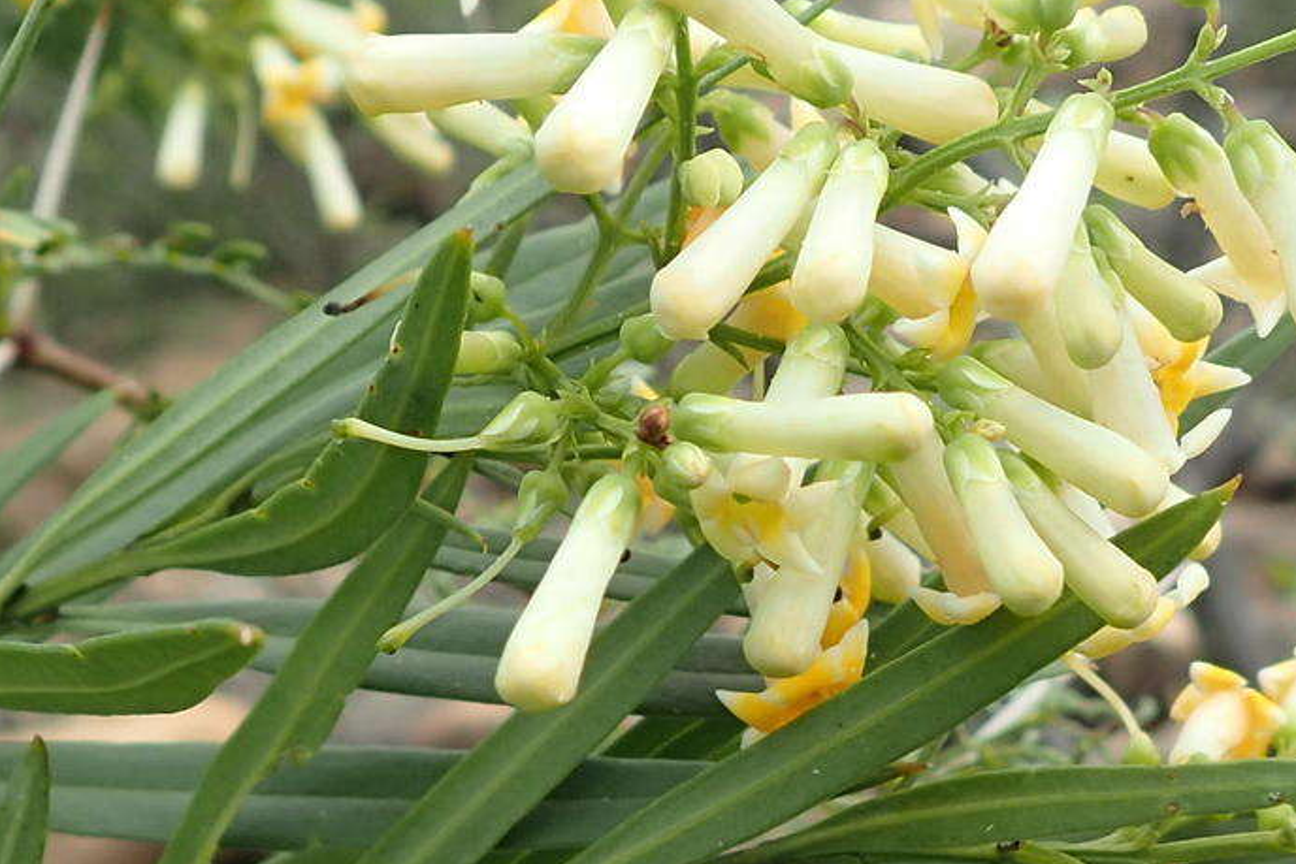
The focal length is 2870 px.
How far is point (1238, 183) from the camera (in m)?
0.133
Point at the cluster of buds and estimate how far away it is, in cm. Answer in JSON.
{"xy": [890, 247], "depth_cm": 12.8}
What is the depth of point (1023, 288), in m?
0.122
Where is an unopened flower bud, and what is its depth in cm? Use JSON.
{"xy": [567, 599], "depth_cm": 13.0}
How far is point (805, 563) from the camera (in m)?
0.128
